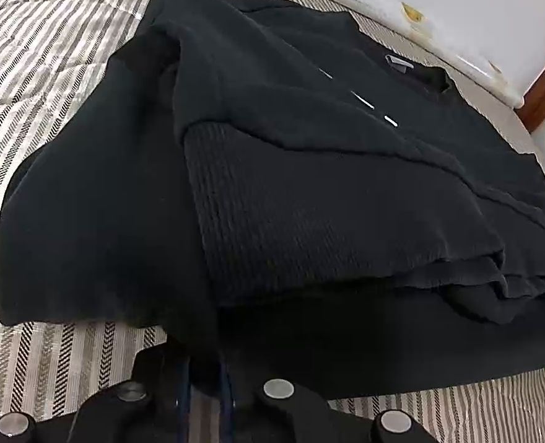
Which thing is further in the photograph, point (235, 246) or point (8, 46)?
point (8, 46)

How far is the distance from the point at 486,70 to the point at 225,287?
0.735m

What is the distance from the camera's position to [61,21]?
0.218 meters

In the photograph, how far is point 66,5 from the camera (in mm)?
234

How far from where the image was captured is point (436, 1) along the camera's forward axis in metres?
0.542

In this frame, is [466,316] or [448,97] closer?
[466,316]

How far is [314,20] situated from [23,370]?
359mm

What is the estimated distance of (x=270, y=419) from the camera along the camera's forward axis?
0.075 metres

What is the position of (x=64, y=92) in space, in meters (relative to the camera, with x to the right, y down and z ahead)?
(-0.115, -0.074, 0.182)

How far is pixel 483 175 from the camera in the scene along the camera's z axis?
30.0cm

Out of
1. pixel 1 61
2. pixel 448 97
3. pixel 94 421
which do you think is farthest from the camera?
pixel 448 97

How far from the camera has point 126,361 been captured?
124mm

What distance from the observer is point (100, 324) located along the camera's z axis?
0.416 feet

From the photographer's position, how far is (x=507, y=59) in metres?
0.638

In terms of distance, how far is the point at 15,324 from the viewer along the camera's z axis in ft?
0.344

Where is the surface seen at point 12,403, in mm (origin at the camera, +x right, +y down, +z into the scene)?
(-84, 64, 95)

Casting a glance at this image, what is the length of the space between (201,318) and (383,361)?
93 millimetres

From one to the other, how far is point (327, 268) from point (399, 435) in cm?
5.8

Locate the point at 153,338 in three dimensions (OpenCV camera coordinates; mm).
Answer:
(-43, 44, 131)

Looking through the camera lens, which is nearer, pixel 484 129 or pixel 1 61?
pixel 1 61

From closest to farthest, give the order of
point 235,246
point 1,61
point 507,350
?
point 235,246, point 1,61, point 507,350

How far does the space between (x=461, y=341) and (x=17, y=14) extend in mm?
365
